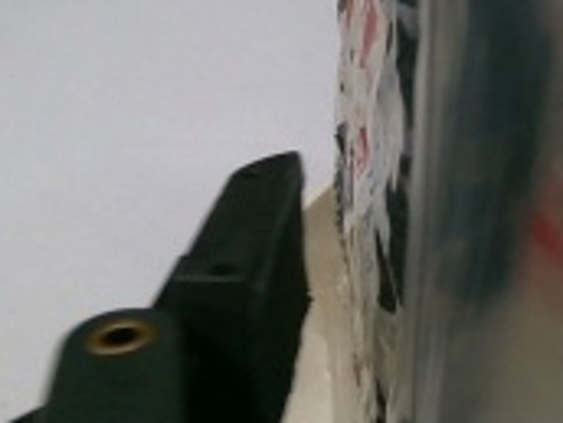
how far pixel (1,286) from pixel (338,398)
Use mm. Around 149 mm, point to point.
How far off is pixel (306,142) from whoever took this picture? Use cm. The depth is 34.4 cm.
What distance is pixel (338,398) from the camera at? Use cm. It's roughly 24.5 cm from the lens.
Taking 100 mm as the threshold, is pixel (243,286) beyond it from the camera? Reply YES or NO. NO.
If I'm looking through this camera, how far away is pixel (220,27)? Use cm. Depth: 41.9 cm.
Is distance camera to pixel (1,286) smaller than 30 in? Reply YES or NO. YES.
